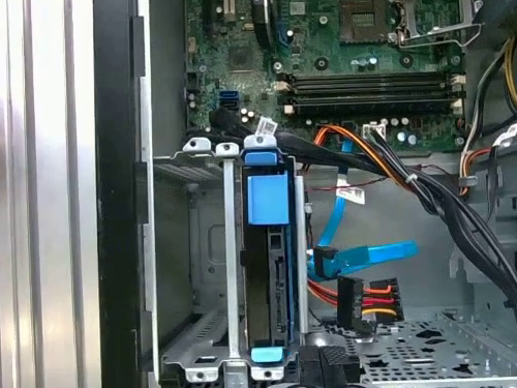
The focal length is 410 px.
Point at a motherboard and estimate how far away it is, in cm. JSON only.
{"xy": [378, 27], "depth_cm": 36.0}
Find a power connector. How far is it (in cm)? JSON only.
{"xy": [363, 301], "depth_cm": 20.7}
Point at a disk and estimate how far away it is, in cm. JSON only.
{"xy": [272, 203], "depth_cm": 21.9}
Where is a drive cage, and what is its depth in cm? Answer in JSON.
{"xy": [203, 255], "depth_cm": 37.3}
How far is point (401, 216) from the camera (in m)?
0.376
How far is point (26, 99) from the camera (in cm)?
38.5
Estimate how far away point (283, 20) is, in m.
0.363
